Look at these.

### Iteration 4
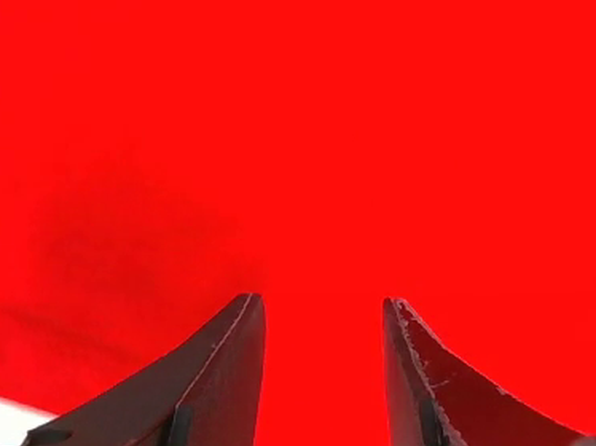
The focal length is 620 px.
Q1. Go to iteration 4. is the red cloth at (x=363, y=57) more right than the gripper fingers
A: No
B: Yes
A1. B: Yes


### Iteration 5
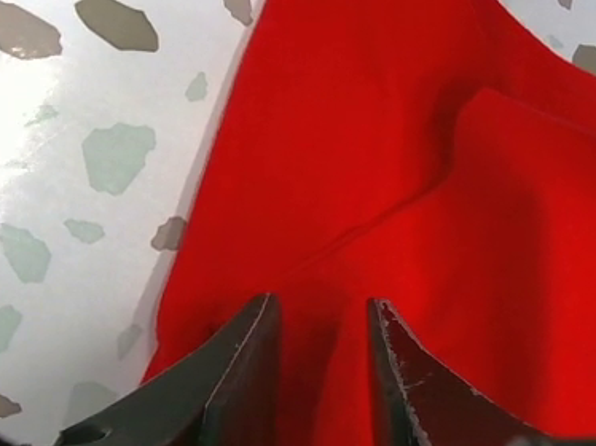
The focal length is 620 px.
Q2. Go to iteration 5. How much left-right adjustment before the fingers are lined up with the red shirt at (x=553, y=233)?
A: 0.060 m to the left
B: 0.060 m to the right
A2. B: 0.060 m to the right

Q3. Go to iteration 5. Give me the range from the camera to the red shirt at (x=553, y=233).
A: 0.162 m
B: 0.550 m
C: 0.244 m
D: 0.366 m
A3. A: 0.162 m

